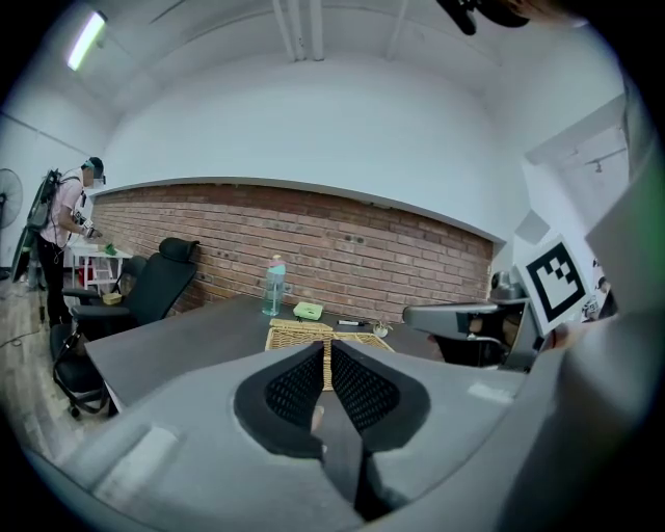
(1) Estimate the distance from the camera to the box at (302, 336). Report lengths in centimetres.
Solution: 40
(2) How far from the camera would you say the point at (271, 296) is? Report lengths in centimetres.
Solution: 68
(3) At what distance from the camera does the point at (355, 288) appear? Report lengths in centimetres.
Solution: 90
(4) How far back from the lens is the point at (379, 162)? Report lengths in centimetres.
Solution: 77
